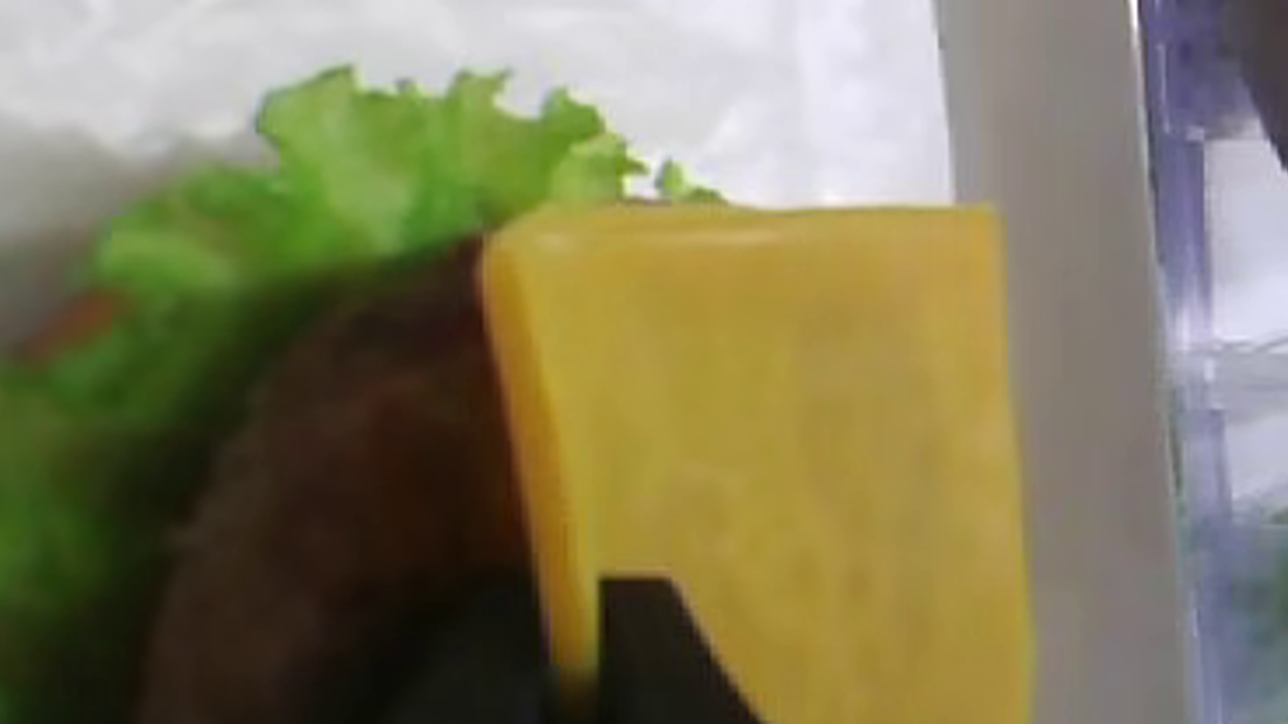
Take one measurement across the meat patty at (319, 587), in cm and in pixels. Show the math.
Physical size ≈ 1.9 cm
Opposite edges: (207, 482), (396, 660)
Apparent size = √((396 - 207)² + (660 - 482)²) = 260 px
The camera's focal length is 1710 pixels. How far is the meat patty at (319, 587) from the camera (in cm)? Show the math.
Depth = focal length · physical size / apparent size = 1710 · 1.9 / 260 = 12.5 cm
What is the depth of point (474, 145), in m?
0.152
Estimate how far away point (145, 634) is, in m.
0.126
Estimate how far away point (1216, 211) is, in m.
0.283
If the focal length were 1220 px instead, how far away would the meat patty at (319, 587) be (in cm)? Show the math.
Depth = focal length · physical size / apparent size = 1220 · 1.9 / 260 = 8.9 cm
